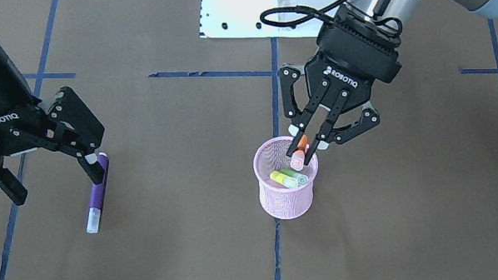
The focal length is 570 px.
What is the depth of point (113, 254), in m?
0.85
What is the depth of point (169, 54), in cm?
100.8
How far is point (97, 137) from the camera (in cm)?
56.2
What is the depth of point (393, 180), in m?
0.92
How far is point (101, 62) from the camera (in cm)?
98.9
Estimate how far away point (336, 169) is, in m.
0.92
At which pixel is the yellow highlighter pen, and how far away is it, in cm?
(291, 182), 79.2 cm
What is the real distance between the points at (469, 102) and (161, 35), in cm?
55.1
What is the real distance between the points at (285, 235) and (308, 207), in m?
0.06
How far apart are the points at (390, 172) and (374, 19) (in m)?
0.36
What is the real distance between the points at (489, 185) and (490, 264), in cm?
13.5
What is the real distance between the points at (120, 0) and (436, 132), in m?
0.62
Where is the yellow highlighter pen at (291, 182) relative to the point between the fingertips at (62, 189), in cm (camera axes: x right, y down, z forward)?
23.7, -2.0, 17.5
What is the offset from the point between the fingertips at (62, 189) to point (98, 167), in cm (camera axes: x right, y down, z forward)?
4.8, -2.1, -2.5
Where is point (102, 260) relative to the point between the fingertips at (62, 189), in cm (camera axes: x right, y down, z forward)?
-4.3, 9.0, 22.9
